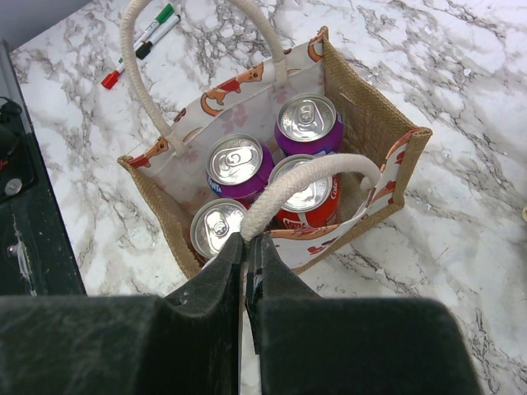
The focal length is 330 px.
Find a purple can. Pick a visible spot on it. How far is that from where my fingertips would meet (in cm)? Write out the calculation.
Where the fingertips would meet: pixel (250, 238), depth ≈ 14.9 cm
Purple can: pixel (240, 164), depth ≈ 29.2 cm
Ahead = object depth - fingertip depth = 29.2 - 14.9 = 14.3 cm
Right of the fingertips ≈ -1.5 cm
Down from the fingertips ≈ -5.0 cm
Total distance = √(ahead² + right² + down²) = √(14.3² + (-1.5)² + (-5.0)²) = 15.2 cm
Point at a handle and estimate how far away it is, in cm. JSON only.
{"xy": [300, 176], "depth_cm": 14.0}
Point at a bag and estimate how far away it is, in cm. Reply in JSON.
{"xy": [167, 174], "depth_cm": 30.6}
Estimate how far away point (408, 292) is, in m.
0.328
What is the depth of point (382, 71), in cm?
43.5
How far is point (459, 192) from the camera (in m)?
0.354
